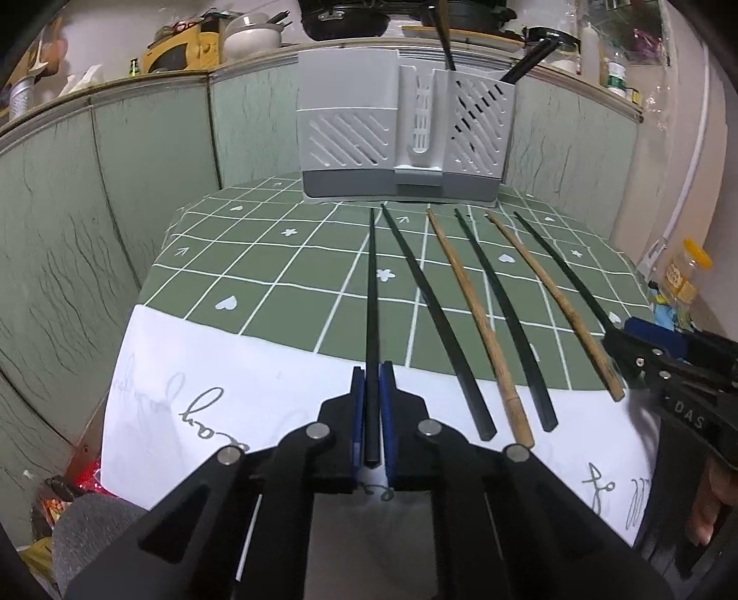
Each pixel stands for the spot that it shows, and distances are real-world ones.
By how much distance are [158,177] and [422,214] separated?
2.415 feet

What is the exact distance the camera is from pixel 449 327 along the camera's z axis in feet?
0.524

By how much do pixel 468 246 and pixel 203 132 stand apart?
2.997 ft

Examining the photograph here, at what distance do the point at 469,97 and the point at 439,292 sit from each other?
228mm

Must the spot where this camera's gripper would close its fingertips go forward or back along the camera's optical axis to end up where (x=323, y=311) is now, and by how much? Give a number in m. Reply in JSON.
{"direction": "forward", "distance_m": 0.038}

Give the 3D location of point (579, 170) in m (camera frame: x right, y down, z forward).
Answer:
(0.595, -0.388, 0.570)

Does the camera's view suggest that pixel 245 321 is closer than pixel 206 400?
No

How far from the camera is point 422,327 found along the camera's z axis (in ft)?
0.525

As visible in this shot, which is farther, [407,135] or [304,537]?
[407,135]

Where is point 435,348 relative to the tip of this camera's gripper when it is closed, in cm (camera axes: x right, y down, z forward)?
(3.5, -1.3, 1.7)

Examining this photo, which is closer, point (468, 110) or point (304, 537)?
point (304, 537)

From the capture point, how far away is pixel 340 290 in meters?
0.183

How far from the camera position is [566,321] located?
0.165 meters

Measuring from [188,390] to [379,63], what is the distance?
32.6 cm

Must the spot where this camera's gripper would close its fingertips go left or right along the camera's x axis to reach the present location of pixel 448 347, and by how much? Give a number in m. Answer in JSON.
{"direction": "right", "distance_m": 0.043}

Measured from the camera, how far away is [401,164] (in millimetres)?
287

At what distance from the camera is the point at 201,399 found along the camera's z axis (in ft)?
0.380

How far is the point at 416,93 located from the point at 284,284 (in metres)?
0.235

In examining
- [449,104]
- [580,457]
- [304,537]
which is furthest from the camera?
[449,104]

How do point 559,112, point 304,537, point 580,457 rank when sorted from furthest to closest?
point 559,112 > point 580,457 > point 304,537

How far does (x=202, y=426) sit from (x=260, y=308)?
0.275ft

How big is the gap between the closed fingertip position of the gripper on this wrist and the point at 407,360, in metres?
0.024

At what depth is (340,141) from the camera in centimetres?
26.1

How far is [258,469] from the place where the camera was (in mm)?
62

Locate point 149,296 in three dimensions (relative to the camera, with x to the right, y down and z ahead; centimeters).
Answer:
(-17.5, -0.9, 17.6)

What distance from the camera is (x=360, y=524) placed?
8.1 cm

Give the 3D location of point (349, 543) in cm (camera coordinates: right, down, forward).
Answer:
(-0.7, 8.4, 7.5)
